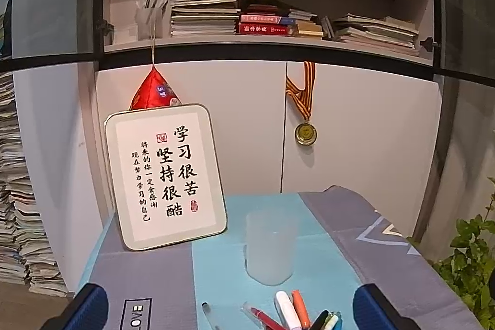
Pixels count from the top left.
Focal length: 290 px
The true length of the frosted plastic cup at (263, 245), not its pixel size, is 11.2 cm.
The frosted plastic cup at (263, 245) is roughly 6.9 cm across.
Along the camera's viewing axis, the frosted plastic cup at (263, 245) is 38.9 cm out.
